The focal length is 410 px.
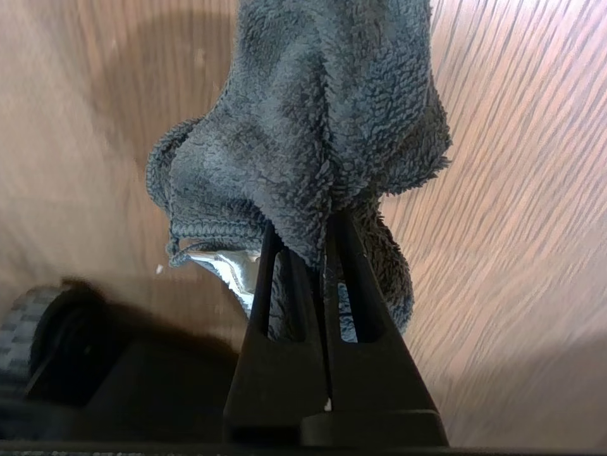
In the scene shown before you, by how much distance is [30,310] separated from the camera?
42.7cm

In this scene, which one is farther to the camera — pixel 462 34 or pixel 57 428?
pixel 57 428

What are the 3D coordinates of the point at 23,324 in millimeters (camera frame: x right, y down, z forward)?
(-306, 105, 417)

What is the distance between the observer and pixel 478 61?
11.57 inches

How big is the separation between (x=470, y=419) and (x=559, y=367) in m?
0.163

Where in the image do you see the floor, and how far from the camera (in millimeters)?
(533, 190), 357 millimeters

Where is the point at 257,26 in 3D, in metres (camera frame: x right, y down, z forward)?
(-0.014, -0.062, 0.123)

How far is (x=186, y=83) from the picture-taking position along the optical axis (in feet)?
1.052

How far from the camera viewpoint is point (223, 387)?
0.509 meters

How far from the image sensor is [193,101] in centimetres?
33.0

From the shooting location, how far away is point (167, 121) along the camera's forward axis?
1.126 ft

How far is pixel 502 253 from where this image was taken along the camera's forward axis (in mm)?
406

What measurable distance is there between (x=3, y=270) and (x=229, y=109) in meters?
0.544

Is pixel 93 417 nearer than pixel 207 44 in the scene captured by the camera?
No

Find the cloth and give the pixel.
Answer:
(312,120)

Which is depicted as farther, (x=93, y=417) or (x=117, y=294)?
(x=117, y=294)

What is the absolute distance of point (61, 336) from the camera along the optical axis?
0.435 meters

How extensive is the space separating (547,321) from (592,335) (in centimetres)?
5.7

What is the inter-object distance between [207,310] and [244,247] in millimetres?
403
